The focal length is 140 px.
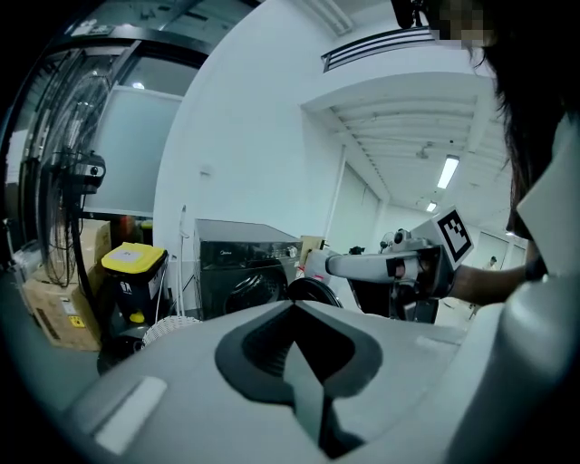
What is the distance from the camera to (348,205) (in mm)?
2975

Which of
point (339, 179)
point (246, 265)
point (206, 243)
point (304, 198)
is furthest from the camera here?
point (339, 179)

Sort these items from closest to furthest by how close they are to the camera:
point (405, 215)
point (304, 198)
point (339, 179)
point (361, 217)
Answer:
point (304, 198) → point (339, 179) → point (361, 217) → point (405, 215)

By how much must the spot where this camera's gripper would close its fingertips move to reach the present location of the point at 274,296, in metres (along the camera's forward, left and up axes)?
(0.758, 0.130, -0.372)

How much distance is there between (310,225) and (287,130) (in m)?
1.307

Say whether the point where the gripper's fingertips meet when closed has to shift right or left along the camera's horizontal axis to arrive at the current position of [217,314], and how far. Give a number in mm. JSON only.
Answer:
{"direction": "left", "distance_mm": 397}

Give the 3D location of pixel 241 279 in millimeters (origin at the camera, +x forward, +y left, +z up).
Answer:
(630, 249, -226)

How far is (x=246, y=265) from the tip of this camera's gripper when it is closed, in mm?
571

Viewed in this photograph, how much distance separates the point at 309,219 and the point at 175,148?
1.750 metres

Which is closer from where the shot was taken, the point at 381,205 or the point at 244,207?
the point at 244,207

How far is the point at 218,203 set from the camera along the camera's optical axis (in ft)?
3.679

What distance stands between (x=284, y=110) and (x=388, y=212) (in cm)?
521.3

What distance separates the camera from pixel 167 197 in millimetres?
821

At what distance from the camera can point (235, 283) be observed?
0.613 meters

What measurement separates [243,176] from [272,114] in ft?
2.462

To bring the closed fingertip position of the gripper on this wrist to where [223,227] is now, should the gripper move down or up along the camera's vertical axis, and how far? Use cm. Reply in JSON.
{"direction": "up", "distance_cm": 8.8}

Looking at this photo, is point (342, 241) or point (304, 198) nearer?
point (304, 198)

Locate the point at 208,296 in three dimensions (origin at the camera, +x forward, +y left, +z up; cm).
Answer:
(54.3, 38.6, -29.2)

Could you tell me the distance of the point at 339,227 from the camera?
9.643 ft

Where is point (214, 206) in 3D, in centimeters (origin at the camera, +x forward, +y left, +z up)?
(110.1, 68.9, 24.5)

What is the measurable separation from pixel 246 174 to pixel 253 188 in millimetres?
147

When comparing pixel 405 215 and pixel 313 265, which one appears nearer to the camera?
pixel 313 265

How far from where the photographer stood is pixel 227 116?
91.3cm

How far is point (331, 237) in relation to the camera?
2817 mm

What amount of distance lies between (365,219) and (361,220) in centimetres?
39.7

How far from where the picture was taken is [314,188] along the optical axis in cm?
188.6

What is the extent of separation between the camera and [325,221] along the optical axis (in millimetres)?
2297
